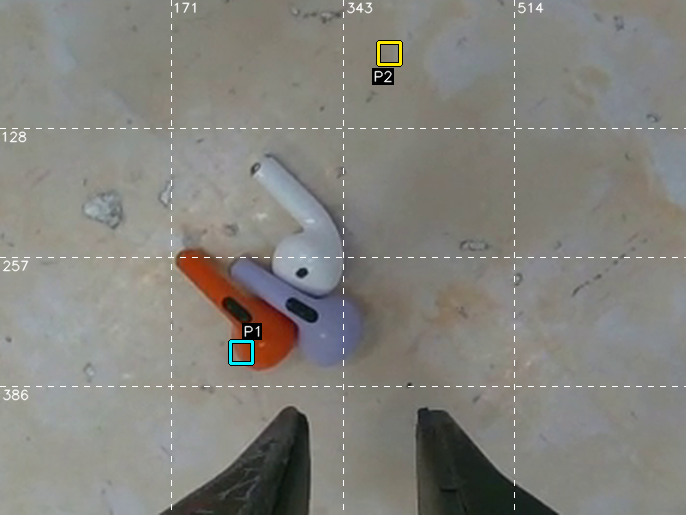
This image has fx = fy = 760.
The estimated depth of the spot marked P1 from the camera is 7 inches.
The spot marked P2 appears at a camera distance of 7 inches.
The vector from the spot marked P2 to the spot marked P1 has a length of 3 inches.
